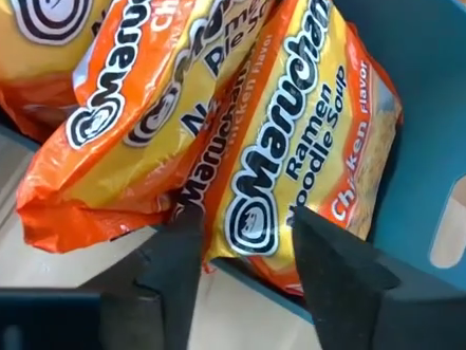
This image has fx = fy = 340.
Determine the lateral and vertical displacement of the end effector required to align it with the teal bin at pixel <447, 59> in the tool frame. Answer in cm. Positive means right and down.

10.3, -4.6

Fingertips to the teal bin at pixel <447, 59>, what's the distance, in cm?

13.9

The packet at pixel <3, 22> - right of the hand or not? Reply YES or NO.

NO

